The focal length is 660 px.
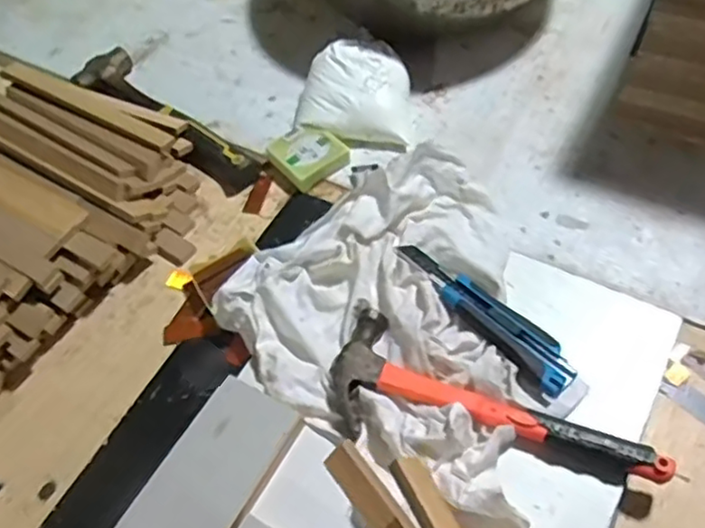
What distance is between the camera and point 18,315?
563 mm

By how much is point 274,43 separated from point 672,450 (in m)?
0.65

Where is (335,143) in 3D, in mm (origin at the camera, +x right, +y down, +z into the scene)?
(-17, -125, 682)

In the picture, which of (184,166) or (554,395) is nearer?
(554,395)

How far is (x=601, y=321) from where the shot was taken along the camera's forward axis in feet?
1.83

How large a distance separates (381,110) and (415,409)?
33.1 centimetres

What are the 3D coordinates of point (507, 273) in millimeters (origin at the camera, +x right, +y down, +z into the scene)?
(135, 8, 577)

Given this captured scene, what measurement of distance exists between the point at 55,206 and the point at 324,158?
0.852ft

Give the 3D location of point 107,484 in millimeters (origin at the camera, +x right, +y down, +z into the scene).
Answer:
(-194, 174, 523)

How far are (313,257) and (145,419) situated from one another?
196mm

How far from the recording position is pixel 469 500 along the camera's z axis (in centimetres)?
44.5

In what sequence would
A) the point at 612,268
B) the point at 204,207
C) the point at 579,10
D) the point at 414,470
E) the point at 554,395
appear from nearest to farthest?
the point at 414,470, the point at 554,395, the point at 612,268, the point at 204,207, the point at 579,10

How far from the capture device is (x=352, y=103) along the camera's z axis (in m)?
0.69

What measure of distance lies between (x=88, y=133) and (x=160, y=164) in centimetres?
8.7

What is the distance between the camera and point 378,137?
0.69m

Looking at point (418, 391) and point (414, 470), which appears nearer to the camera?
point (414, 470)

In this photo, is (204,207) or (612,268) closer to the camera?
(612,268)

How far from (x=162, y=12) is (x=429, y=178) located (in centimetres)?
47.1

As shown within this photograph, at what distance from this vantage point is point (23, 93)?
707 millimetres

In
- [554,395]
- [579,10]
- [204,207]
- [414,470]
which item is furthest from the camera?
[579,10]

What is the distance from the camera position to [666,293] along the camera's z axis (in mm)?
578

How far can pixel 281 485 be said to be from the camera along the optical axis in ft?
1.59

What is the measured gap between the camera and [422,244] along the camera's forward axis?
0.59 m
